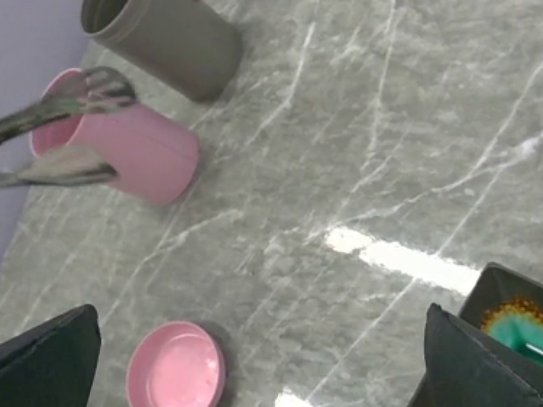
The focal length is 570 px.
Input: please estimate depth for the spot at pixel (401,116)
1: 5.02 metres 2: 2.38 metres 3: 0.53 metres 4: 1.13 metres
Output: 3
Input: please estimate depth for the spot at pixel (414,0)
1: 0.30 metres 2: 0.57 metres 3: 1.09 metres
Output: 2
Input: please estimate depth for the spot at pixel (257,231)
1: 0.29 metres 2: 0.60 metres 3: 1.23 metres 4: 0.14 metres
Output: 2
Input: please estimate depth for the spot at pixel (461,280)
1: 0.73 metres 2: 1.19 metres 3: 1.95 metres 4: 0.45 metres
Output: 4
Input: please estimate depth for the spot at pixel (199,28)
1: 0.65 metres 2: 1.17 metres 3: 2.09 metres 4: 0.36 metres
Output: 1
